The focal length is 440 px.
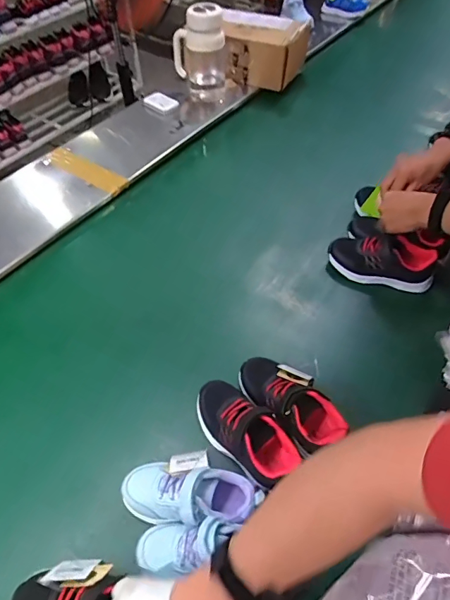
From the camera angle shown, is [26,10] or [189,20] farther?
[26,10]

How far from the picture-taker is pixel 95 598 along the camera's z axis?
0.447 meters

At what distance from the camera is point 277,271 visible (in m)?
0.877

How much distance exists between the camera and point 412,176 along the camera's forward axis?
89.6 cm

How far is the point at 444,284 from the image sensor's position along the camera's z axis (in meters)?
0.817

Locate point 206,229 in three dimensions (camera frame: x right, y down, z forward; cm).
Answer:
(-4.8, -18.2, 112.6)

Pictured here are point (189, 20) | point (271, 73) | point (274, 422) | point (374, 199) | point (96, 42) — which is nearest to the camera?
point (274, 422)

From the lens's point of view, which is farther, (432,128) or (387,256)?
(432,128)

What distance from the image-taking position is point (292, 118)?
142.5 centimetres

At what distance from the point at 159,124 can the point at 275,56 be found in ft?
1.557

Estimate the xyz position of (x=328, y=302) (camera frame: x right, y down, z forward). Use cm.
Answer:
(19.5, 0.5, 82.8)

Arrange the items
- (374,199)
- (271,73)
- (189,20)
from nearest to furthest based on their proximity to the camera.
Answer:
(374,199), (189,20), (271,73)

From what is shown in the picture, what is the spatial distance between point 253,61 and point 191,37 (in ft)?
0.800

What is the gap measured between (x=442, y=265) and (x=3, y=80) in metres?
1.919

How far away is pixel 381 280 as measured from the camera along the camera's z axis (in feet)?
2.750

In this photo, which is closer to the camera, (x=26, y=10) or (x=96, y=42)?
(x=26, y=10)

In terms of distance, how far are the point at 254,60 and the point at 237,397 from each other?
1124 mm

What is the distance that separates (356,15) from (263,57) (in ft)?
3.983

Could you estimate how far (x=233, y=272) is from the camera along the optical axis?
1135 millimetres

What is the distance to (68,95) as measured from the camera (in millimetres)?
2336

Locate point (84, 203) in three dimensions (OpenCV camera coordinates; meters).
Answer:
(-0.327, -0.223, 1.011)

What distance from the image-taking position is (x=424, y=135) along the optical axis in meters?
1.234

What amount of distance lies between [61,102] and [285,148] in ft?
4.870
